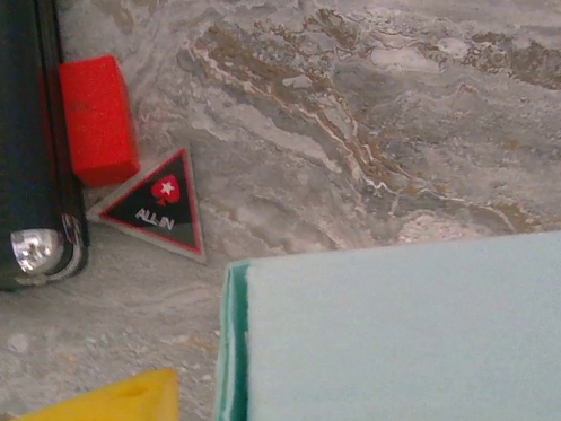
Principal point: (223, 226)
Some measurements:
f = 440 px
> To reach the black triangular token, what x, y, z offset in inches should be added to the fingertip position? Axes are the camera's: x right, y down, z forward.
(-1.4, -1.8, 5.6)
